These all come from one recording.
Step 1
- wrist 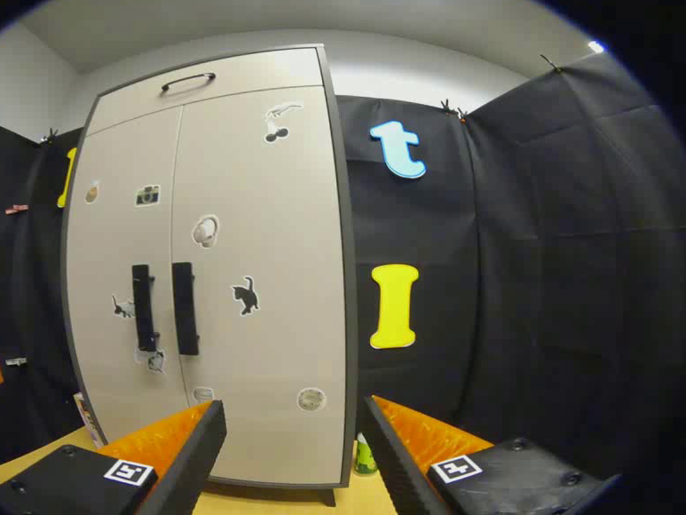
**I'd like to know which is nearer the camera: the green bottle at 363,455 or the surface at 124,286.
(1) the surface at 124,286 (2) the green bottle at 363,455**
(1) the surface at 124,286

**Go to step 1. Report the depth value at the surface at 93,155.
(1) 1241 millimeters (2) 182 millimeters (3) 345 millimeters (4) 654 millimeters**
(3) 345 millimeters

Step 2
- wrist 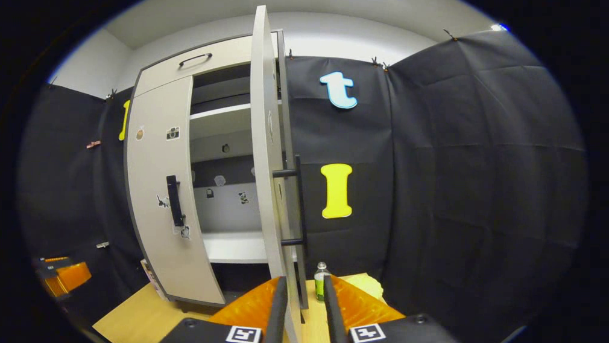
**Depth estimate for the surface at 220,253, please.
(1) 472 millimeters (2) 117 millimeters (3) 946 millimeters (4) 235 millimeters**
(1) 472 millimeters

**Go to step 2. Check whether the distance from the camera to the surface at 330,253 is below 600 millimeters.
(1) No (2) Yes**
(1) No

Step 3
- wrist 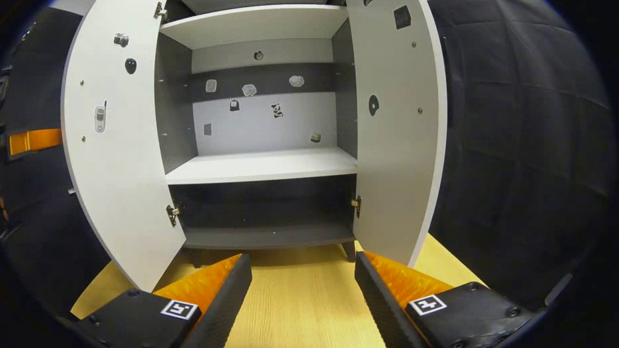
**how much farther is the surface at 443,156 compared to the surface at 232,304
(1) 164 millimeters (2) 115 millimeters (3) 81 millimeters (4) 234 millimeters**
(2) 115 millimeters

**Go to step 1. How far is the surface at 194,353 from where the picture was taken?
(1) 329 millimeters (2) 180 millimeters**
(1) 329 millimeters

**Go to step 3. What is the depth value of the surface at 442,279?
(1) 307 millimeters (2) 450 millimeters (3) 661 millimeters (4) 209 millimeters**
(2) 450 millimeters

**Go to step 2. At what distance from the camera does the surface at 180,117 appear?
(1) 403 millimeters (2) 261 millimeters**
(1) 403 millimeters

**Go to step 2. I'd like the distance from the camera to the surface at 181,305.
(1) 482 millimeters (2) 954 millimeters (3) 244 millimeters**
(1) 482 millimeters

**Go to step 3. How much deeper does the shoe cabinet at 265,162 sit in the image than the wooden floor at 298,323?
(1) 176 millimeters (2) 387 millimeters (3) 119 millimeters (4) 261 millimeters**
(1) 176 millimeters

